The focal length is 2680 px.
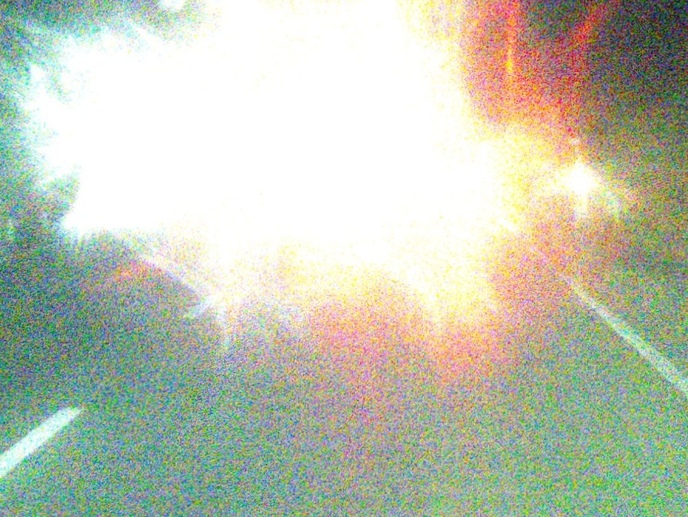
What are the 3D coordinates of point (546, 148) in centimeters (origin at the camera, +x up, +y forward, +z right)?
(141, 3472, 263)

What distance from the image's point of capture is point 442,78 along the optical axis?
113 ft

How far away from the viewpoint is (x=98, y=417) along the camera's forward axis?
1489 cm

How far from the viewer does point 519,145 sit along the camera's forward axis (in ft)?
114

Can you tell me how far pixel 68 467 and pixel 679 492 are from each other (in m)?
3.11

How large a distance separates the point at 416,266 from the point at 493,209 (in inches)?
49.5

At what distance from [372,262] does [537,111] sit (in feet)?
9.45

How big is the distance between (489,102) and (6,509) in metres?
23.4

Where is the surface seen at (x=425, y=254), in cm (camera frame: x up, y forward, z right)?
(5, 3460, 105)

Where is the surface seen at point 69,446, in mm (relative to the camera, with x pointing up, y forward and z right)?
(-961, 13850, -1406)

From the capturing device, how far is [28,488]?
39.7 ft

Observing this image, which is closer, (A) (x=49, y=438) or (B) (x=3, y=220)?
(A) (x=49, y=438)

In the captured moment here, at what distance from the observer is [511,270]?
114 feet

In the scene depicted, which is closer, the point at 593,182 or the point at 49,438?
the point at 49,438

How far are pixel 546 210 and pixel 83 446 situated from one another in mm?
21414

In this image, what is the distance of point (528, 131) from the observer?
1367 inches

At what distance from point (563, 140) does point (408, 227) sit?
2323mm

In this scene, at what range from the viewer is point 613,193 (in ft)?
130

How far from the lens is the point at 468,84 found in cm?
3454

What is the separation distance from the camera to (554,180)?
114ft
